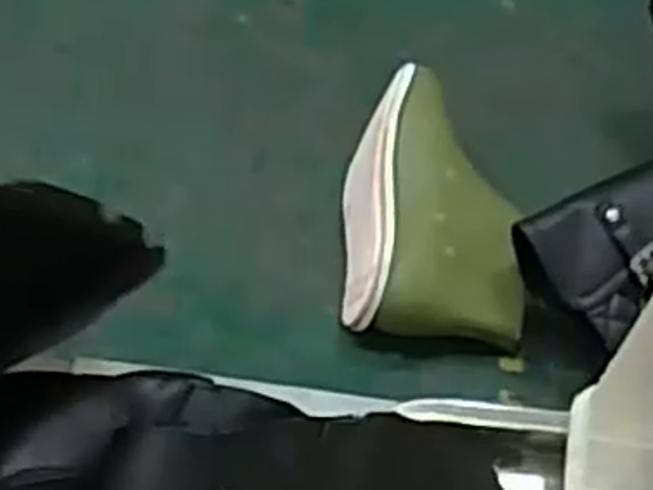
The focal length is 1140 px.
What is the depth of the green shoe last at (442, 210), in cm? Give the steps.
Edges: (426, 66), (423, 338)
True size ≈ 15.0 cm
Apparent size = √((426 - 423)² + (338 - 66)²) = 272 px
Distance = focal length · true size / apparent size = 1140 · 15.0 / 272 = 62.9 cm
